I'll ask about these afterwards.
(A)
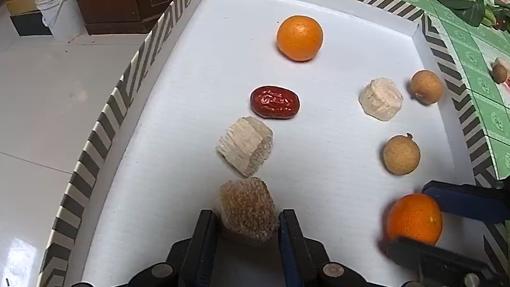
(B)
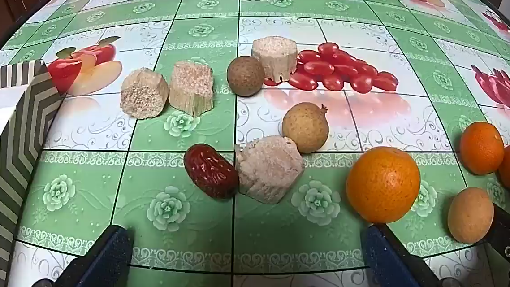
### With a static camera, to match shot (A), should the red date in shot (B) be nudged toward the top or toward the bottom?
Toward the top

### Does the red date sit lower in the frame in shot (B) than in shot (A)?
Yes

